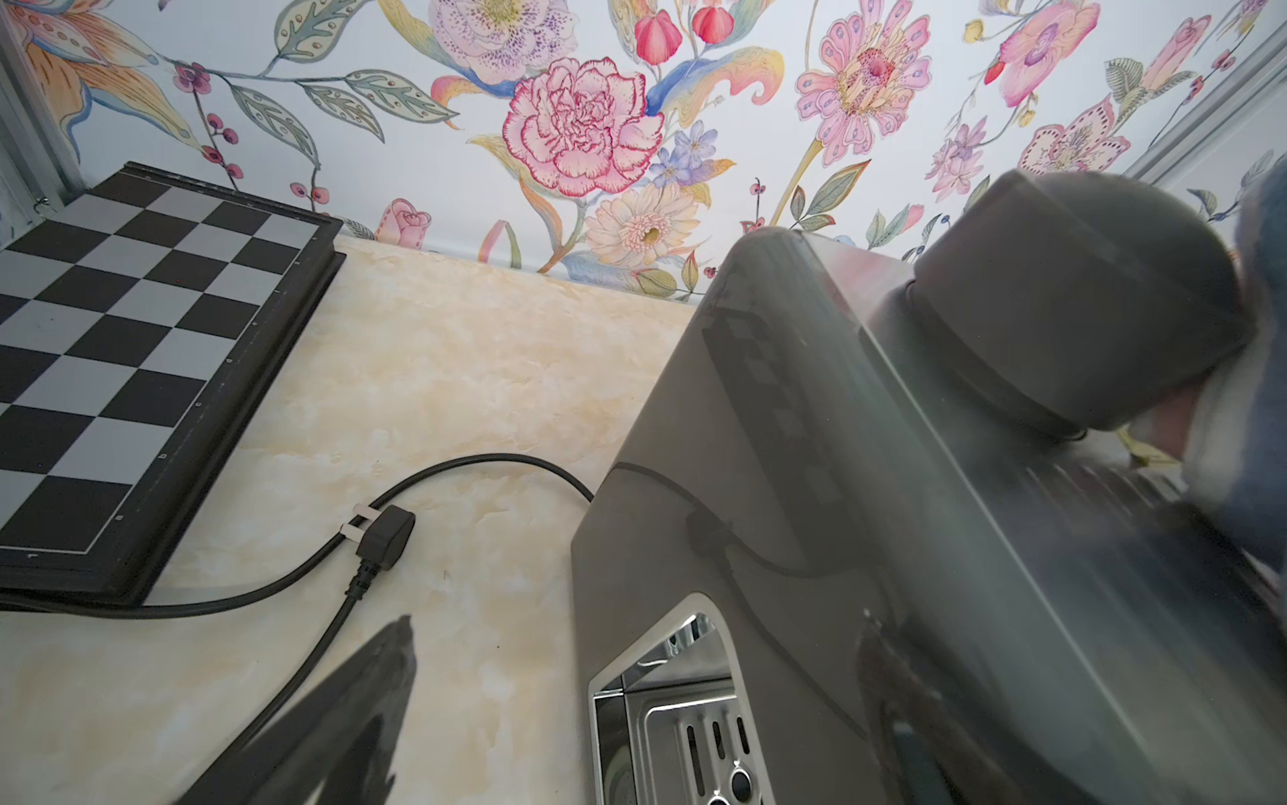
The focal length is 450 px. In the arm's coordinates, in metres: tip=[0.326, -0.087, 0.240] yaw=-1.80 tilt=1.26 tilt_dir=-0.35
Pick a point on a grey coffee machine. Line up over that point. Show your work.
Grey coffee machine: at (895, 602)
Where the gripper would land: (490, 779)
Gap right in the image ≈ 0.044 m
Gap up in the image ≈ 0.005 m
Image right, in the arm's axes = (cos(yaw), sin(yaw)) = (cos(-1.80), sin(-1.80)) = (-0.227, -0.974)
Image up, in the arm's axes = (-sin(yaw), cos(yaw)) = (0.974, -0.227)
Move = gap right × image right + gap up × image up = 0.044 × (-0.227, -0.974) + 0.005 × (0.974, -0.227) = (-0.005, -0.044) m
New position = tip + move = (0.326, -0.087) + (-0.005, -0.044) = (0.321, -0.131) m
Length of the move = √((-0.005)² + (-0.044)²) = 0.044 m
Already lined up (within 0.02 m)? 0.044 ≥ 0.02, so no
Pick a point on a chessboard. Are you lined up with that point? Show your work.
Chessboard: at (163, 292)
Where the gripper would land: (490, 779)
Gap right in the image ≈ -0.280 m
Gap up in the image ≈ 0.233 m
Image right, in the arm's axes = (cos(yaw), sin(yaw)) = (cos(-1.80), sin(-1.80)) = (-0.227, -0.974)
Image up, in the arm's axes = (-sin(yaw), cos(yaw)) = (0.974, -0.227)
Move = gap right × image right + gap up × image up = -0.280 × (-0.227, -0.974) + 0.233 × (0.974, -0.227) = (0.291, 0.220) m
New position = tip + move = (0.326, -0.087) + (0.291, 0.220) = (0.617, 0.133) m
Length of the move = √(0.291² + 0.220²) = 0.365 m
Lined up (within 0.02 m)? 0.365 ≥ 0.02, so no
